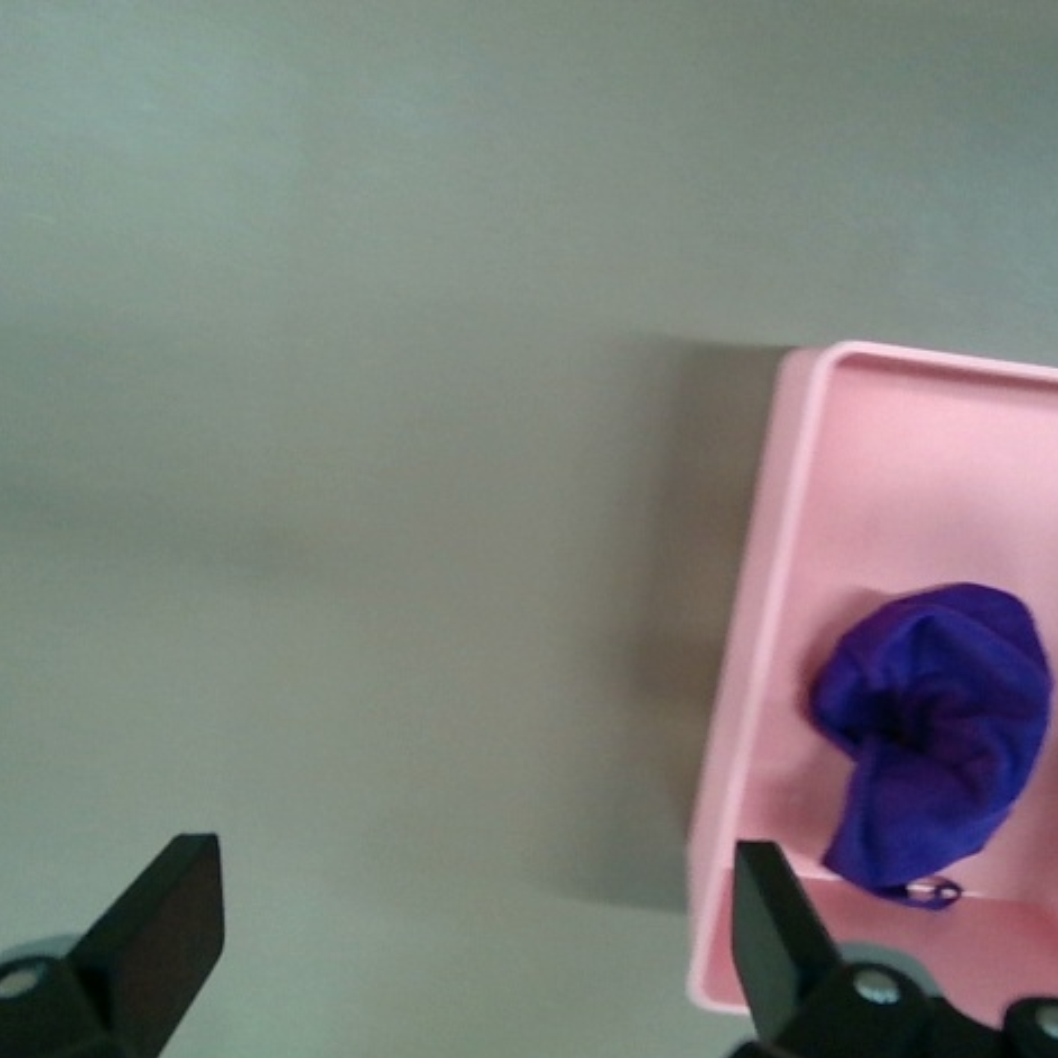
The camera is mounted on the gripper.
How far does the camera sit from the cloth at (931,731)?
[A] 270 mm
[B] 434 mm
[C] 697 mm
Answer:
[B]
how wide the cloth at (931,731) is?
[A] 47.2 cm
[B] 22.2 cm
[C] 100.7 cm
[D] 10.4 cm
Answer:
[D]
